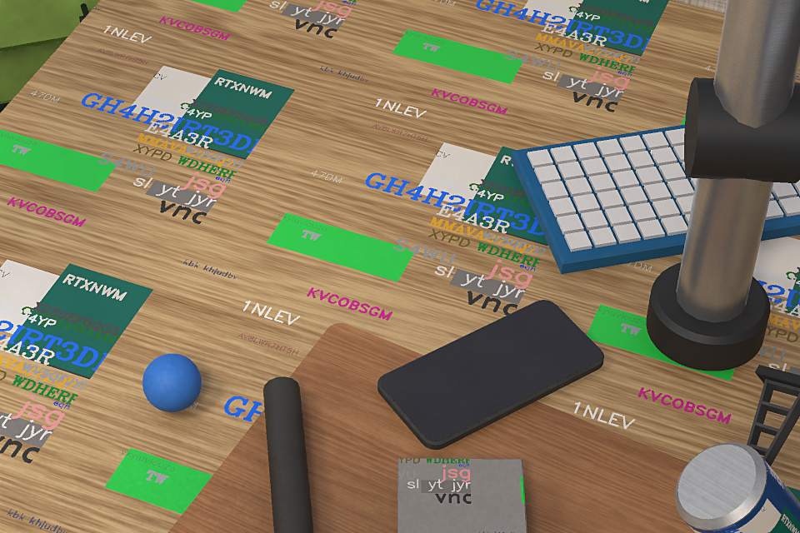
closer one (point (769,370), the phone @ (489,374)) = point (769,370)
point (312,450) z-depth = 4 ft
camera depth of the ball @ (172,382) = 4 ft
